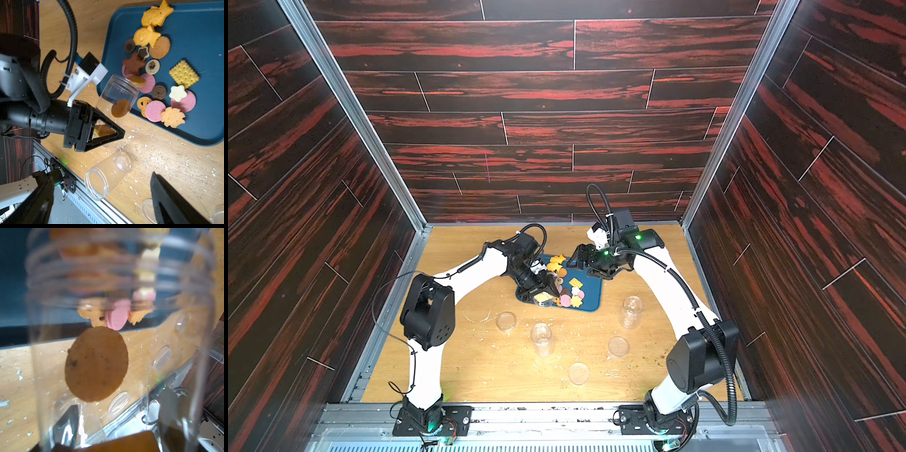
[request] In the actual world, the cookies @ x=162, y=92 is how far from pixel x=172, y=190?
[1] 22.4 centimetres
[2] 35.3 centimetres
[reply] [1] 22.4 centimetres
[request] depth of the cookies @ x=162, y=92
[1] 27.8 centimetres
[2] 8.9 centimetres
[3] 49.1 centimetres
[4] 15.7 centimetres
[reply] [1] 27.8 centimetres
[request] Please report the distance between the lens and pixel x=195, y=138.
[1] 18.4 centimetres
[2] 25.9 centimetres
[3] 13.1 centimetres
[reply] [2] 25.9 centimetres
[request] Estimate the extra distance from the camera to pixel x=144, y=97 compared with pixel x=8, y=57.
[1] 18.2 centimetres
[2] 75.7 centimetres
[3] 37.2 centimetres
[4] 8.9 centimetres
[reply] [1] 18.2 centimetres
